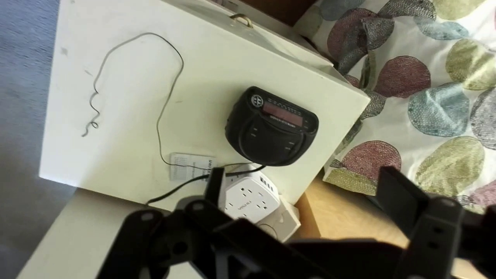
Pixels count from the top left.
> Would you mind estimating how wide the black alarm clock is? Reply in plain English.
The black alarm clock: about 13.4 centimetres.
